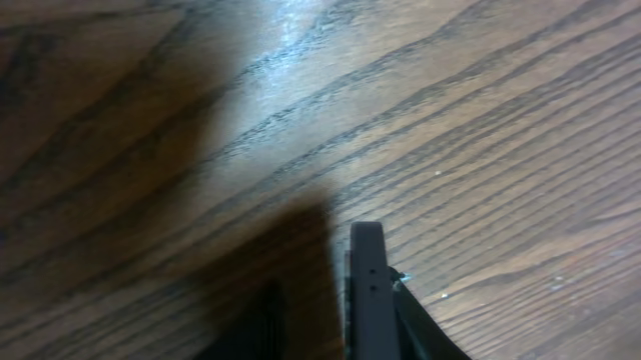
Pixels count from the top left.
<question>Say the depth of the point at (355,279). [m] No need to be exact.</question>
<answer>Depth: 0.08 metres.</answer>
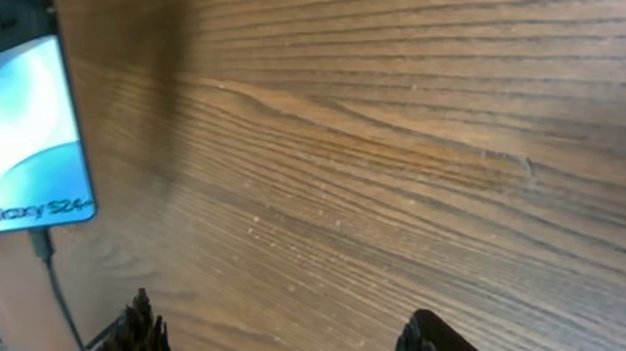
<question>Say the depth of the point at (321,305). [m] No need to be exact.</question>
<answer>Depth: 0.30 metres.</answer>
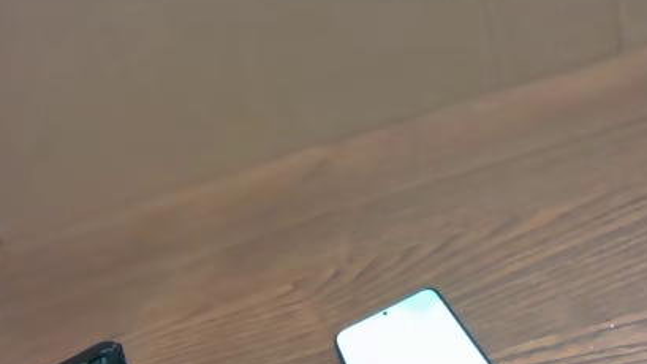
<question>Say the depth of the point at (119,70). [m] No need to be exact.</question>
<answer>Depth: 0.60 metres.</answer>
